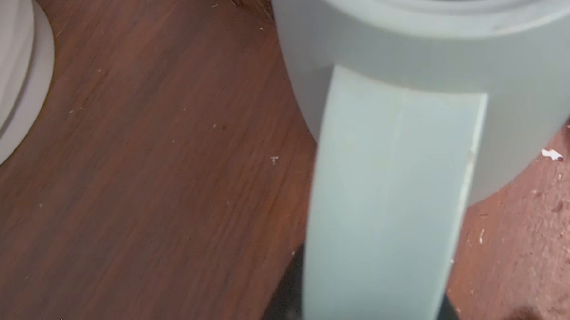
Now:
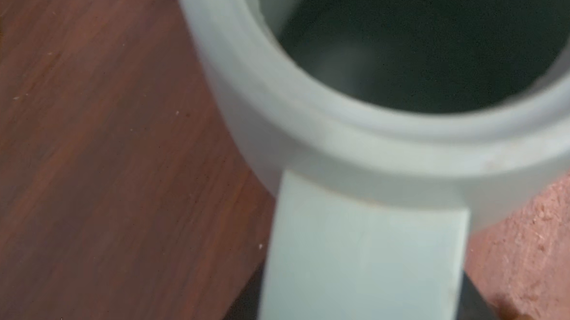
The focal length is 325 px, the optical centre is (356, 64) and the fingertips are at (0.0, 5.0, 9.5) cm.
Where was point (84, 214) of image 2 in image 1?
[133, 219]
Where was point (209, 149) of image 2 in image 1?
[245, 160]
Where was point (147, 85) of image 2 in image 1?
[187, 99]
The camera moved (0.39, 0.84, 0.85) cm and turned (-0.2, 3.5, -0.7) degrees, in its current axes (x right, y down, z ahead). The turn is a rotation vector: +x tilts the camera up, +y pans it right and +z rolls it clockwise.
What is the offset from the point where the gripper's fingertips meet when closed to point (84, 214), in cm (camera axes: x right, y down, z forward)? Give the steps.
Same point in image 1: (133, 219)
Lens distortion: small
Corrected for the turn = (133, 219) rotated by (0.2, -3.5, 0.7) degrees = (101, 222)
Shift in x = 101 - 84 = 17 px
Pixels from centre = 101 - 356 = -255 px
Depth = (focal length * move right - pixels from centre * move ahead) / shift = (325 * 0.39 - (-255) * 0.85) / 17 = (126.75 - (-216.75)) / 17 = 343.5 / 17 = 20.2 cm
Right of the camera ≈ -16.9 cm
Down from the camera ≈ 8.7 cm
Offset = (right, down, depth) - fingertips = (-16.9, 8.7, 20.2) - (0.0, 5.0, 9.5) = (-16.9, 3.7, 10.7) cm
Between the fingers? no
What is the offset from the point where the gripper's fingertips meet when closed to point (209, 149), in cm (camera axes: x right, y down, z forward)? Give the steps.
Same point in image 1: (245, 160)
Lens distortion: small
Corrected for the turn = (245, 160) rotated by (0.2, -3.5, 0.7) degrees = (221, 159)
Shift in x = 221 - 209 = 12 px
Pixels from centre = 221 - 356 = -135 px
Depth = (focal length * move right - pixels from centre * move ahead) / shift = (325 * 0.39 - (-135) * 0.85) / 12 = (126.75 - (-114.75)) / 12 = 241.5 / 12 = 20.1 cm
Right of the camera ≈ -9.1 cm
Down from the camera ≈ 4.9 cm
Offset = (right, down, depth) - fingertips = (-9.1, 4.9, 20.1) - (0.0, 5.0, 9.5) = (-9.1, -0.1, 10.6) cm
Between the fingers? no
